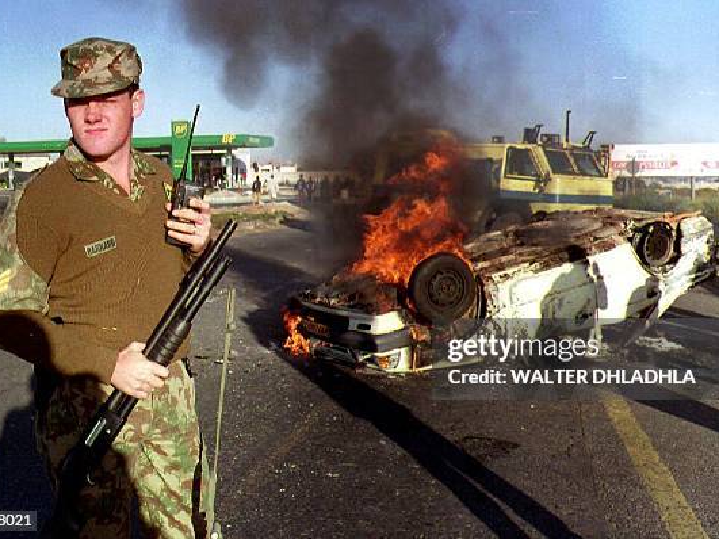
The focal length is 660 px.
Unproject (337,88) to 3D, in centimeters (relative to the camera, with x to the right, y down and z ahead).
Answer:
(-32, -268, 978)

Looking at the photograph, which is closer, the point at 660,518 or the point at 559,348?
the point at 660,518

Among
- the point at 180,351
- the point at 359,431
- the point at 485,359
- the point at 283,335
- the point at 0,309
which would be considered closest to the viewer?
the point at 0,309

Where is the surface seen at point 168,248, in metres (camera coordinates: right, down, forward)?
(-0.62, -0.07, 2.15)

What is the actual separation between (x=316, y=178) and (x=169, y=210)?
8202 mm

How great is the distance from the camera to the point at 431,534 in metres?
3.14

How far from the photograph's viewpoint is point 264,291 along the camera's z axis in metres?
10.00

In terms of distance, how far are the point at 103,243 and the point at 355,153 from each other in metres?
7.86

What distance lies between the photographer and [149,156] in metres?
2.34

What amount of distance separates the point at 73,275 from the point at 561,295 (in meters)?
4.57

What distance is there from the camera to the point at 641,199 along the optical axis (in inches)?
981

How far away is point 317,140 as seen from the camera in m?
10.0

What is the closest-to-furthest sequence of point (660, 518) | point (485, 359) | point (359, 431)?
point (660, 518) < point (359, 431) < point (485, 359)

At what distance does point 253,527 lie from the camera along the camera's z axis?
10.5ft

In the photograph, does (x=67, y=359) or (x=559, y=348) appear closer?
(x=67, y=359)

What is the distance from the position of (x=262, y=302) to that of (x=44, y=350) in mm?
7411

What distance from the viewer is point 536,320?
5.60 m

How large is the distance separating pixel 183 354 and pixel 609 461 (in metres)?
2.87

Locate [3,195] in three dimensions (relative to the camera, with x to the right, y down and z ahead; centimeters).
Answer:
(-1981, -411, 3663)

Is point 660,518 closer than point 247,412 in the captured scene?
Yes

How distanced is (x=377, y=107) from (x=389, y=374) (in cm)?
548

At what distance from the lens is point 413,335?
525 cm

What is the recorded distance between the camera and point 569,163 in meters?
10.1
